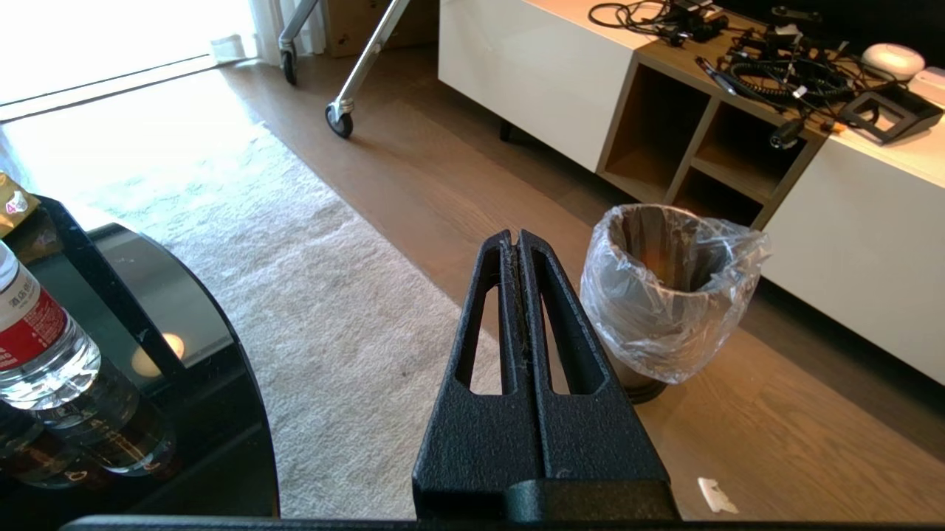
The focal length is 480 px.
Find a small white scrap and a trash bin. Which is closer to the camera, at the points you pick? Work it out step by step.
Small white scrap: pixel (720, 504), depth ≈ 78.9 cm
Trash bin: pixel (681, 321), depth ≈ 68.9 cm
Compare the depths: 68.9 < 78.9
Answer: trash bin
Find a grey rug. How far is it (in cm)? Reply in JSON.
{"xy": [342, 318], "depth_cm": 99.3}
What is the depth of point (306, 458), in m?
0.795
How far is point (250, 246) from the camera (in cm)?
111.3
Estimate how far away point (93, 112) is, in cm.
144.2
